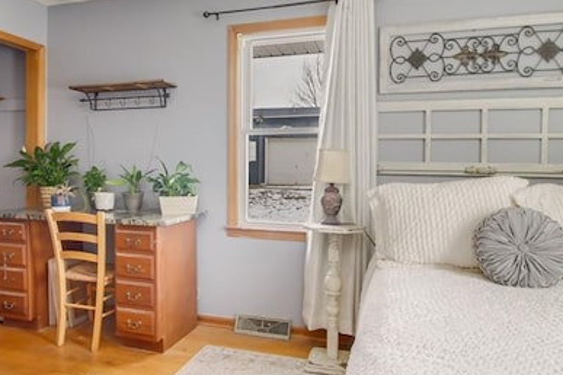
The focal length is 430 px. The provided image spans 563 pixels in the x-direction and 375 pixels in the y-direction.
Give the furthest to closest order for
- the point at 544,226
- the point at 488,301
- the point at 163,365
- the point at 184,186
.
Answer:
1. the point at 184,186
2. the point at 163,365
3. the point at 544,226
4. the point at 488,301

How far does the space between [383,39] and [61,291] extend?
273cm

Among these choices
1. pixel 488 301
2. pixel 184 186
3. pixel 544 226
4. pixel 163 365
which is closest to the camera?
pixel 488 301

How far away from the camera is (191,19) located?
3.25 meters

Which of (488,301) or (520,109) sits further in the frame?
(520,109)

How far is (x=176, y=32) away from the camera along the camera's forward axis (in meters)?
3.29

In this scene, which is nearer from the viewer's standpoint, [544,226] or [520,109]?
[544,226]

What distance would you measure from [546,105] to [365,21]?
118 centimetres

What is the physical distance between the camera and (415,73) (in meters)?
2.86

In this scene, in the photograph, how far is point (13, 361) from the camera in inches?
103

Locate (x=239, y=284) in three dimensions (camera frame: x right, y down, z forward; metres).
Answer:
(-0.33, 0.72, 3.28)

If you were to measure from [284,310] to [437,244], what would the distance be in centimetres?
137

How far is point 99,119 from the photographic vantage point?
3.52 meters

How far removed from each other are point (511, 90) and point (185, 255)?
93.5 inches

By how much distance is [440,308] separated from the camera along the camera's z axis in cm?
156

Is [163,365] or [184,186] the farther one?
[184,186]

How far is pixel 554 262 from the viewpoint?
2.00 m

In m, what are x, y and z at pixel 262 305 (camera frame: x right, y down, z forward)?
(-0.15, 0.87, 3.24)

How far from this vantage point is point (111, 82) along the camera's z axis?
11.3 ft

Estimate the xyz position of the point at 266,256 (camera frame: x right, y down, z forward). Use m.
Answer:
(-0.12, 0.50, 3.22)

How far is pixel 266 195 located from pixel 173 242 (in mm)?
796

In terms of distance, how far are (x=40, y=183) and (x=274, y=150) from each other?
5.96ft

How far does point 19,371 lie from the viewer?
98.2 inches
